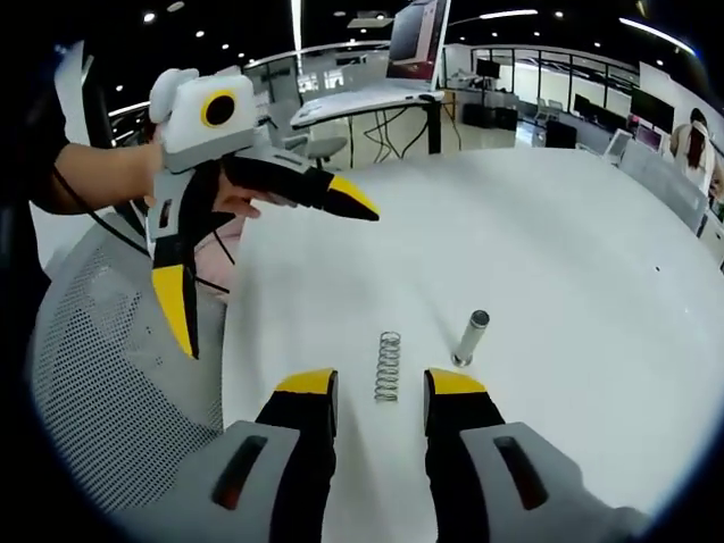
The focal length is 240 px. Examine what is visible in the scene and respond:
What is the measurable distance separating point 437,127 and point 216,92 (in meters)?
0.59

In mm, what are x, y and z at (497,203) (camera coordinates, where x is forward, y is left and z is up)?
(310, -201, 101)

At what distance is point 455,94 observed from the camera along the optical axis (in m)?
3.46

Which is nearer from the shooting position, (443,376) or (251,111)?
(443,376)

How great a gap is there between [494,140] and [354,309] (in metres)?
4.24

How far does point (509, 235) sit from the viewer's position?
0.26 m

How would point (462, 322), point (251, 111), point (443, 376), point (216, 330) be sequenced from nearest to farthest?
point (443, 376) → point (251, 111) → point (462, 322) → point (216, 330)

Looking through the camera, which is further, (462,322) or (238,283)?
(238,283)

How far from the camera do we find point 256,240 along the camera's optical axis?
32.3 centimetres

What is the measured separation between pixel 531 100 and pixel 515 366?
6.00 meters

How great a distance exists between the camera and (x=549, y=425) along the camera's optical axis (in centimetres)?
10.4

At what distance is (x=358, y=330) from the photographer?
0.20 metres

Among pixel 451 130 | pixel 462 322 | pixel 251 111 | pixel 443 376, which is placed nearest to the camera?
pixel 443 376

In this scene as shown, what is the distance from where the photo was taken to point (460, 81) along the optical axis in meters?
3.48

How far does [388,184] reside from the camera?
0.39 metres

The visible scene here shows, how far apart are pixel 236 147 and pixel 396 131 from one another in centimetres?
363.8

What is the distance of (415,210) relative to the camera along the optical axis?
0.32 meters

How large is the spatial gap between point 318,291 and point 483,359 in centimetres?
16.1

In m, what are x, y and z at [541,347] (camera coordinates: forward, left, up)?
(0.150, -0.146, -0.063)

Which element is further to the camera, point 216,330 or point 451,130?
point 451,130

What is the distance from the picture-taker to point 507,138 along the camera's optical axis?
321.1cm

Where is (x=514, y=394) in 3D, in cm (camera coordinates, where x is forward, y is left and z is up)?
(13.1, -10.8, -8.9)

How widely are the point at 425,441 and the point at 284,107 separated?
2.27 m
